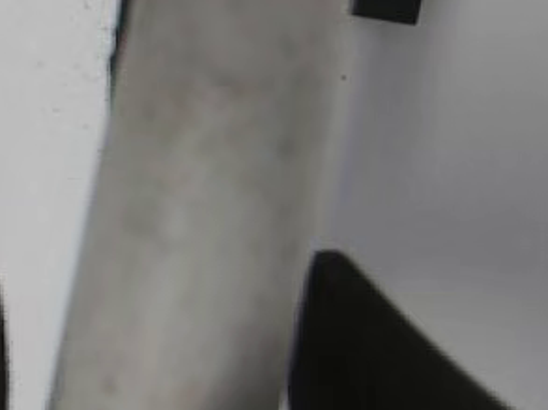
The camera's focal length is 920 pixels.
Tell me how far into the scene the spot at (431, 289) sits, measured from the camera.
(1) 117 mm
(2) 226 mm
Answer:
2
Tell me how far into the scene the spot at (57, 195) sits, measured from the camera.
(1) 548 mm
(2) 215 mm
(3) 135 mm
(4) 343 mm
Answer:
2
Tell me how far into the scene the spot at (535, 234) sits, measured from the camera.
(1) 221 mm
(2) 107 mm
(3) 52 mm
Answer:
1
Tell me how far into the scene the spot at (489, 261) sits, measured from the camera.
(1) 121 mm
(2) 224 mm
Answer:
2
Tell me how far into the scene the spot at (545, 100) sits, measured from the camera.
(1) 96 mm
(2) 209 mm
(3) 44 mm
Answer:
2
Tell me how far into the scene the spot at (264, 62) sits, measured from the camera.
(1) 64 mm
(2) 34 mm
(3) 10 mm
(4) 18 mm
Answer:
1
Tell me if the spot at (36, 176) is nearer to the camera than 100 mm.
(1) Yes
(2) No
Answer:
2
